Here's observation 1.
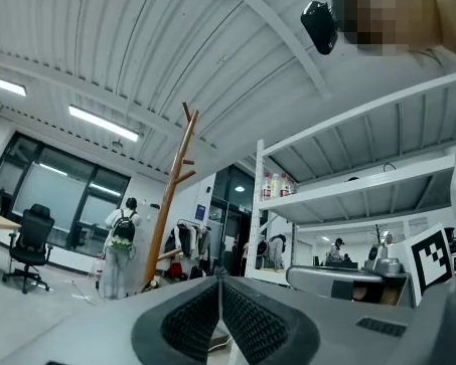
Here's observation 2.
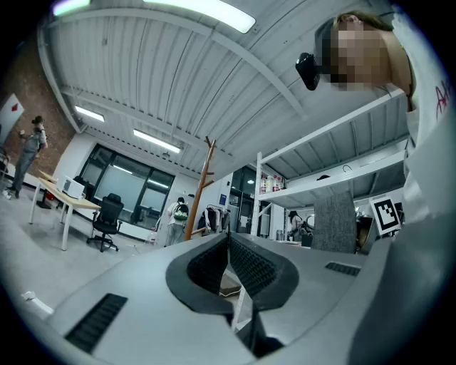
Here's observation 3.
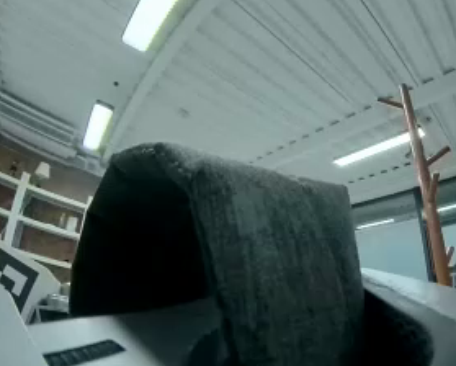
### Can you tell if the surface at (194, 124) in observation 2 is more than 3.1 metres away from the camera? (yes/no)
no

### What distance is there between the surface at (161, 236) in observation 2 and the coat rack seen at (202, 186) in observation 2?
around 3.11 metres

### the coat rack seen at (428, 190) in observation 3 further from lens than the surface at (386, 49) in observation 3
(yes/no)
no

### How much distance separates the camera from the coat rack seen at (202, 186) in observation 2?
around 0.65 metres

